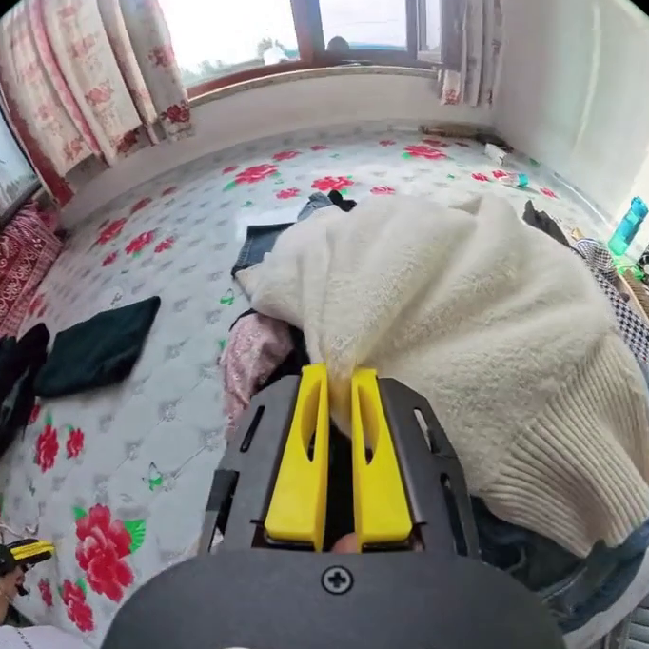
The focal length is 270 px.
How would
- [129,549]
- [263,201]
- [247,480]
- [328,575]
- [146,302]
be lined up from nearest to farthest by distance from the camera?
[328,575]
[247,480]
[129,549]
[146,302]
[263,201]

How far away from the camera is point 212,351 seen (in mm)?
474

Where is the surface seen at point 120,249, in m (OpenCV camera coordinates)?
(-0.748, -0.309, 0.819)

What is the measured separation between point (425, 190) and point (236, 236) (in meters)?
0.587

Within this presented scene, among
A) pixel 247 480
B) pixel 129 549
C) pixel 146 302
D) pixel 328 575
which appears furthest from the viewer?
pixel 146 302

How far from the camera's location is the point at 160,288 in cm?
62.1

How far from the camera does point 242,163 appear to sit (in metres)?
1.068

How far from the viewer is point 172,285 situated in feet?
2.021

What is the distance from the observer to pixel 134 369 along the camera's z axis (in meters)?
0.477

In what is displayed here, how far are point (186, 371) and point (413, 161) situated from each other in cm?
105.4

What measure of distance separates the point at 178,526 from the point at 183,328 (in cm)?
38.0

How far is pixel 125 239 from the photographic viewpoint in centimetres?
86.1

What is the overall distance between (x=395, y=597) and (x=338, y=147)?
130.9 cm

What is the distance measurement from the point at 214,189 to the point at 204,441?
93.3 cm

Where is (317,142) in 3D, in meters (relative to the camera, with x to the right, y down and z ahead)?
(-0.034, -0.858, 1.121)

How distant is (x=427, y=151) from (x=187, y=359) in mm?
1197

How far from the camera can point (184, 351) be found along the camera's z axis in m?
0.485

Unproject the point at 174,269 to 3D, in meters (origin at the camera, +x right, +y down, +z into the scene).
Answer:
(-0.400, -0.159, 0.658)

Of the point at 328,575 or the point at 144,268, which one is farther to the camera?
the point at 144,268

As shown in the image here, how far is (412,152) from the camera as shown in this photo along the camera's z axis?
0.988 m

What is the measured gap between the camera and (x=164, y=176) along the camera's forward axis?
1.162 metres

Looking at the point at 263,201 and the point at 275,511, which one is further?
the point at 263,201

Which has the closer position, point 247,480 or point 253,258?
point 247,480
